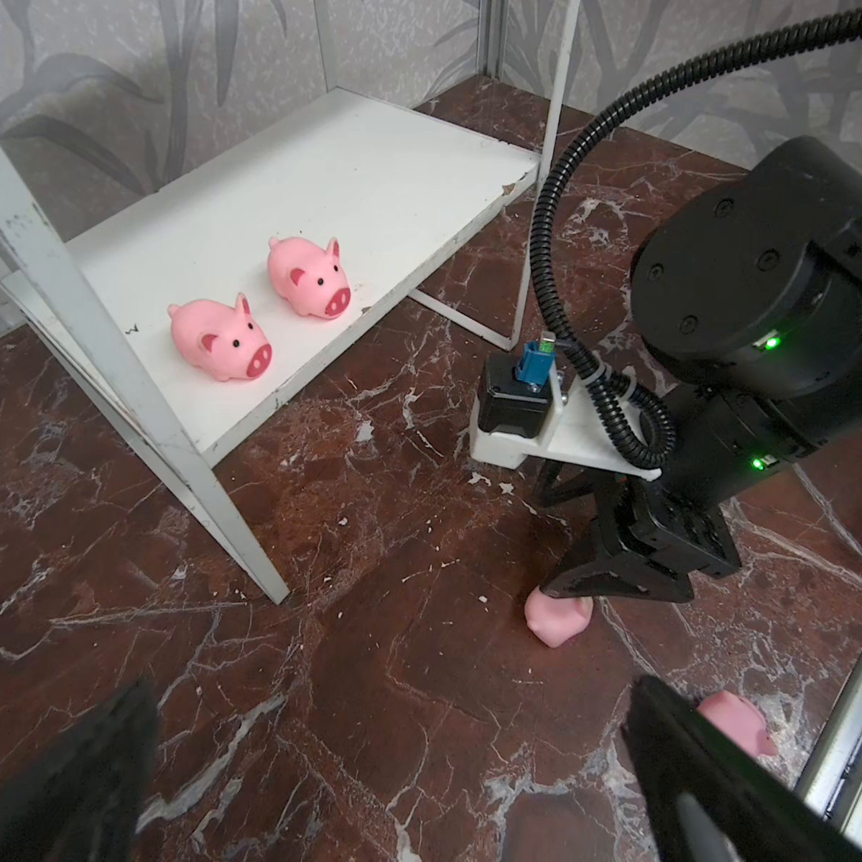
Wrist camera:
The pink pig at (219, 339): how wide? Tell me briefly. Approximately 4.0 centimeters.
Let me know the depth of the pink pig at (219, 339). Tell me briefly. I'd estimate 21.5 centimeters.
